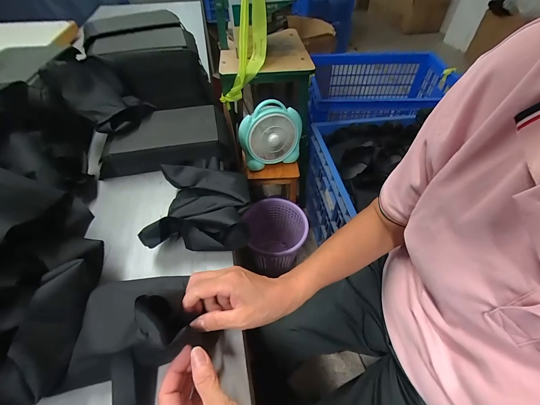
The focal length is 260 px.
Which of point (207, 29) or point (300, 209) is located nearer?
point (300, 209)

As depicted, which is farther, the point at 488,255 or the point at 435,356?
the point at 435,356

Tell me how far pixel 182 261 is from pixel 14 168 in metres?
0.27

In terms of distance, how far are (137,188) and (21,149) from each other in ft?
0.61

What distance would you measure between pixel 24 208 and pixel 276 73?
79.7cm

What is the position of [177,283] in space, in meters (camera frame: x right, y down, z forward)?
(-0.126, 0.110, 0.353)

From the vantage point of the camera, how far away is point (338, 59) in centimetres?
163.1

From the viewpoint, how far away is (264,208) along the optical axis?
1113mm

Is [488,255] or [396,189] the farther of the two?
[396,189]

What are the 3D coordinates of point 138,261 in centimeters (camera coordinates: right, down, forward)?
(-21.7, 9.7, 42.8)

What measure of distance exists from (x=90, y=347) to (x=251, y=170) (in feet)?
2.56

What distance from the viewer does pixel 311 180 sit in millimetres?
1275

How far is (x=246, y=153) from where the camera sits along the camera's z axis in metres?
0.96

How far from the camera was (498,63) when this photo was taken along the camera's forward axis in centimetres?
20.2

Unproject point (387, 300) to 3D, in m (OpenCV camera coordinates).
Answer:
(0.193, 0.160, 0.426)

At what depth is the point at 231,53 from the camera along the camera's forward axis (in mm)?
997

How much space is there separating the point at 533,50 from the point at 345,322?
16.39 inches

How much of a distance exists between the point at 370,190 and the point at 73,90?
0.84 m

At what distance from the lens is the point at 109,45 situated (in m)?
0.67

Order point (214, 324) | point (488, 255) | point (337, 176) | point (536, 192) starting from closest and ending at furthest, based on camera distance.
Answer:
1. point (536, 192)
2. point (488, 255)
3. point (214, 324)
4. point (337, 176)

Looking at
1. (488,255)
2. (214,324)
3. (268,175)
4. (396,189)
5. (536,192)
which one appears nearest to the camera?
(536,192)

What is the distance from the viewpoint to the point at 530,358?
203 mm

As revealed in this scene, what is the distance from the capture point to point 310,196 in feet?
4.44
